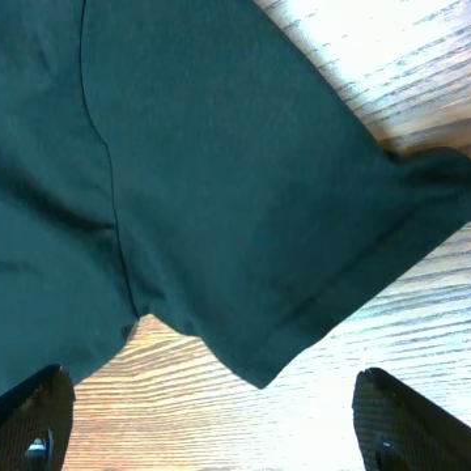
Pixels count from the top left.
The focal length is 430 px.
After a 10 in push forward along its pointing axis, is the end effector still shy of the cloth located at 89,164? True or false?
false

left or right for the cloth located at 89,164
Looks like left.

